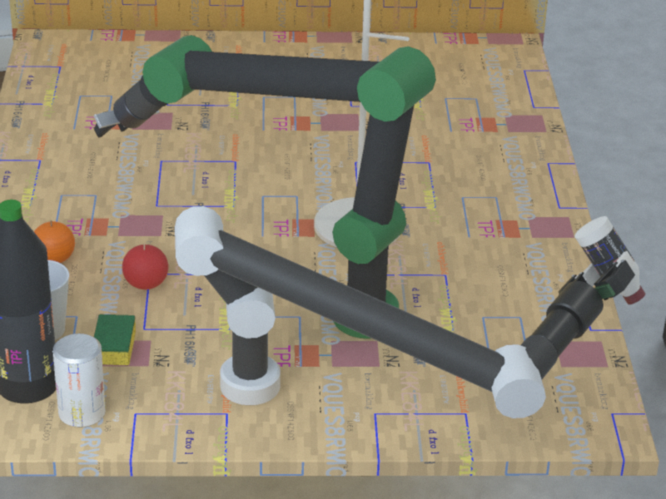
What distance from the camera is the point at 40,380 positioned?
239.3cm

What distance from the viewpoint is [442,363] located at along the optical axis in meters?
2.203

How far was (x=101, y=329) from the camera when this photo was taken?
8.213 feet

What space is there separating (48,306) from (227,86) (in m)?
0.422

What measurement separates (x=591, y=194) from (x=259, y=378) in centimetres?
186.6

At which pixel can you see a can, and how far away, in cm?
(79, 380), 231.5 cm

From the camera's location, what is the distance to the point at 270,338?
254.8cm

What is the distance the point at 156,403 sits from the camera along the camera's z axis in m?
2.415

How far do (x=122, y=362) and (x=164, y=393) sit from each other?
91 mm

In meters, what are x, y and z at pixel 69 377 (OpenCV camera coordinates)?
(-0.362, 0.177, 2.313)

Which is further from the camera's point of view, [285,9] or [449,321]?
[285,9]

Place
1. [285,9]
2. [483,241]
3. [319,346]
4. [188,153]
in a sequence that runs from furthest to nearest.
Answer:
[285,9] > [188,153] > [483,241] > [319,346]

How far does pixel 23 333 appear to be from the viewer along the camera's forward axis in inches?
92.00

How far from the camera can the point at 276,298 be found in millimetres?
2632

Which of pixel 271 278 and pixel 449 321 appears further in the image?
pixel 449 321

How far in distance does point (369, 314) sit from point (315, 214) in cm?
63.4

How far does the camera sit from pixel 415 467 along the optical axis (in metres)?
2.336

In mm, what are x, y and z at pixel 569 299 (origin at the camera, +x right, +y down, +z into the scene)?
(320, 68, 2278)
